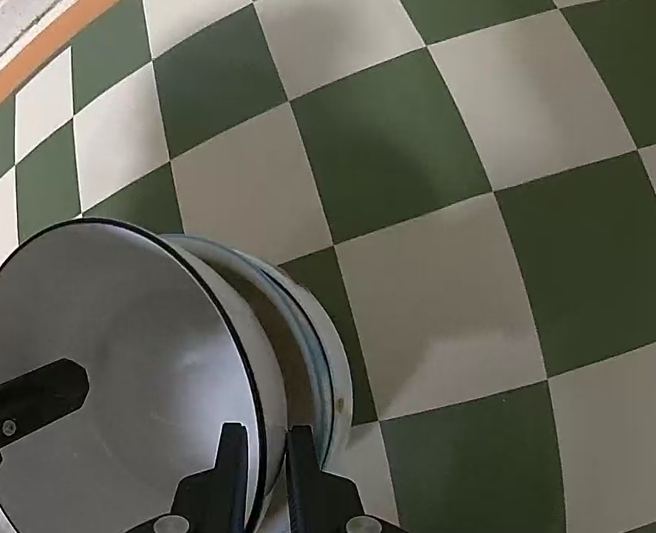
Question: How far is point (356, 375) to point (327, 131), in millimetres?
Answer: 114

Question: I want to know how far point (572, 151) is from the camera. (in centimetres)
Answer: 17.6

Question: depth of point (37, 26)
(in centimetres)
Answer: 31.6

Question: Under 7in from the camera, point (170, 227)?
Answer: No.

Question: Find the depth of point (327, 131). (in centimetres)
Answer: 21.1

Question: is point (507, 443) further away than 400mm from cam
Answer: No.

